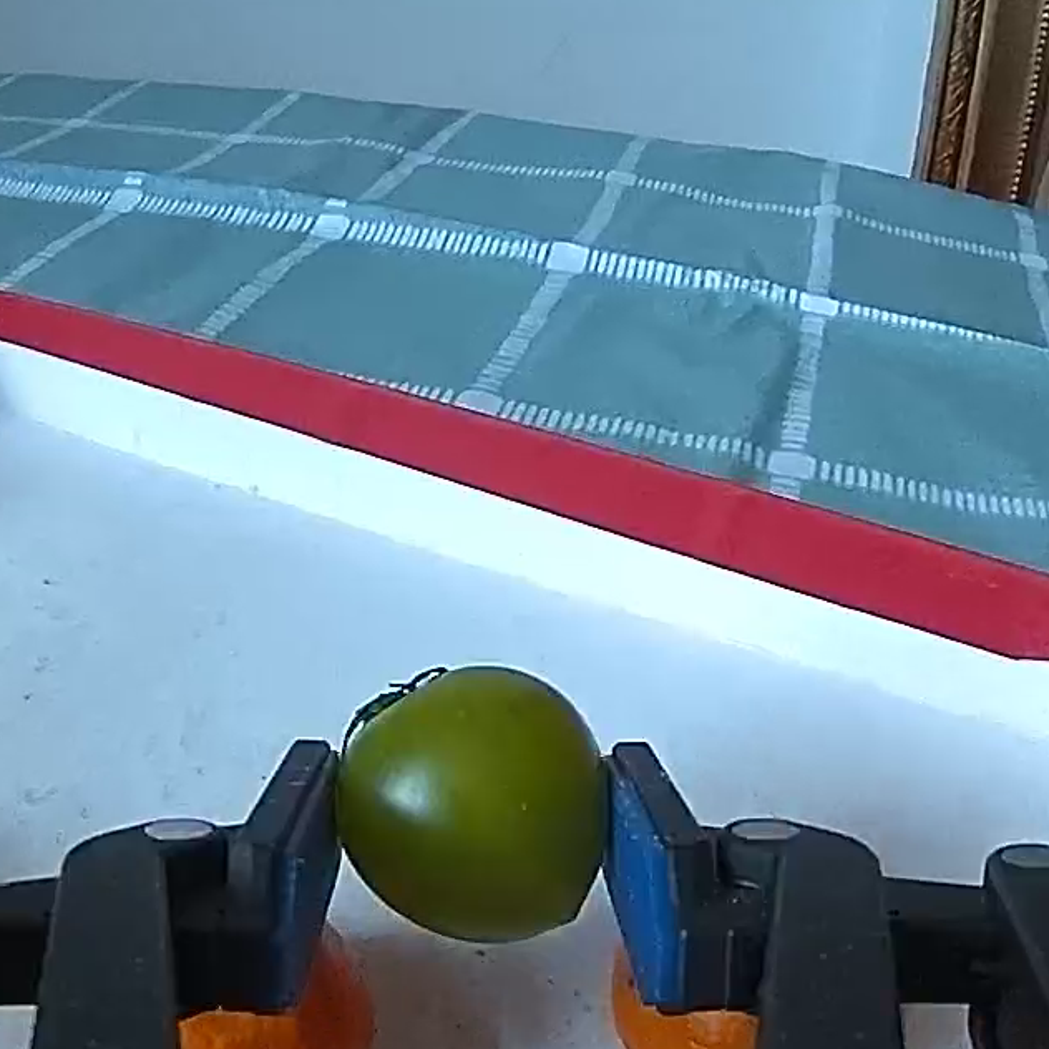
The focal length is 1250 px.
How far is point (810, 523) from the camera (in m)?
0.245
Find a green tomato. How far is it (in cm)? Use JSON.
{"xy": [467, 789], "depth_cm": 12.5}
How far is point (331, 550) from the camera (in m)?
0.278
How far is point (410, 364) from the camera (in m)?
0.372
